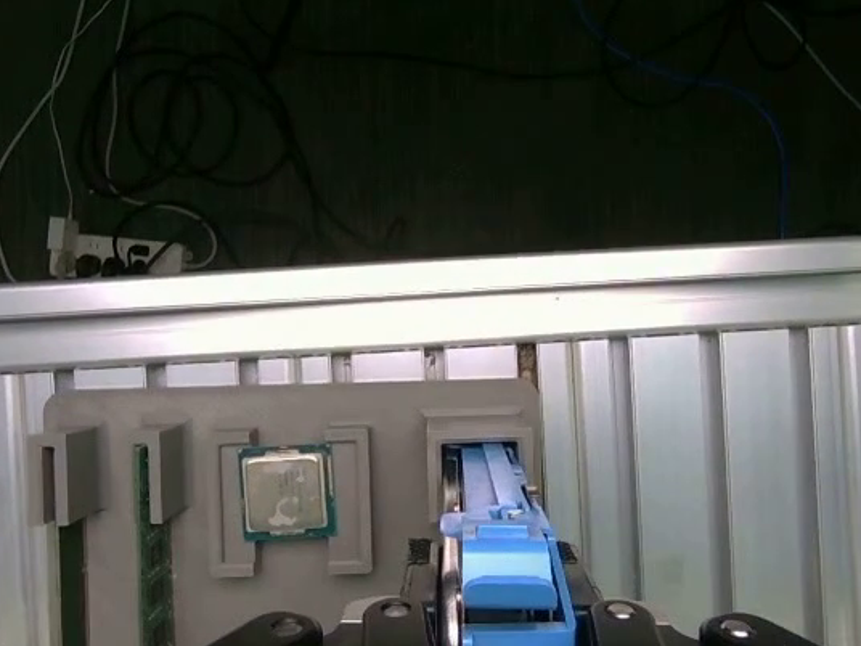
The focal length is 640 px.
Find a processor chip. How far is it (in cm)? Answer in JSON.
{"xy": [286, 482], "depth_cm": 25.2}
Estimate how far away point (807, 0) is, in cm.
111.8
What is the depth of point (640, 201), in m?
1.111
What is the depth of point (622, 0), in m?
1.107
